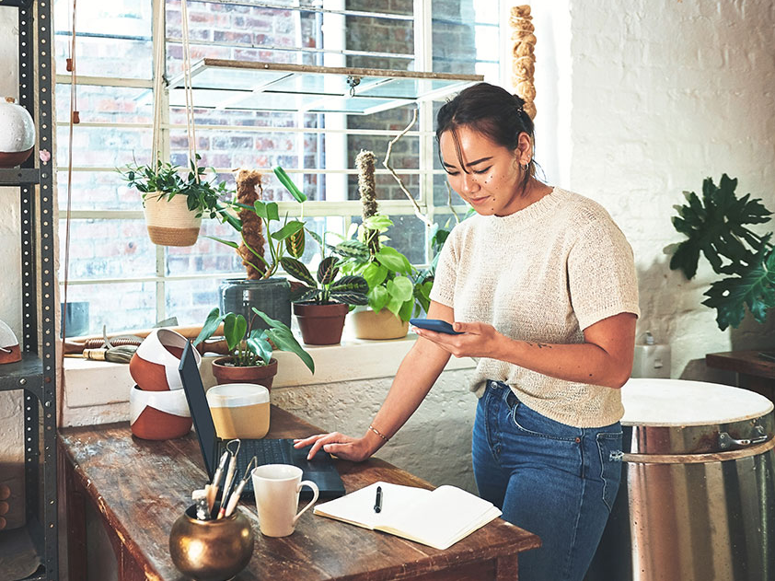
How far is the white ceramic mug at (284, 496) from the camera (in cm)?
163.1
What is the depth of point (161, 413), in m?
2.30
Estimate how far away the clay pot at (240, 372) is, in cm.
249.0
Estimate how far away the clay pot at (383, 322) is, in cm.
304.7
